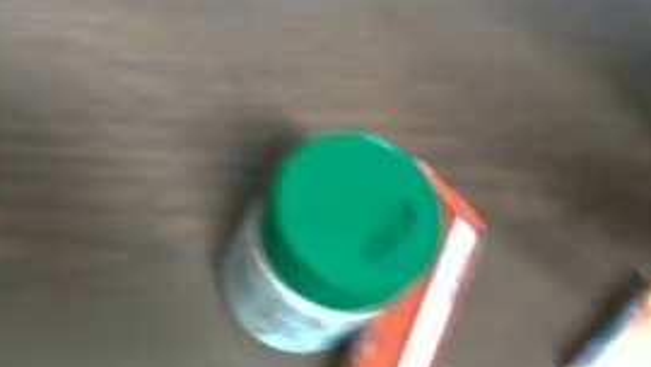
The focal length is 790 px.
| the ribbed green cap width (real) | 6.4 centimeters. |
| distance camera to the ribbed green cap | 28.6 centimeters. |
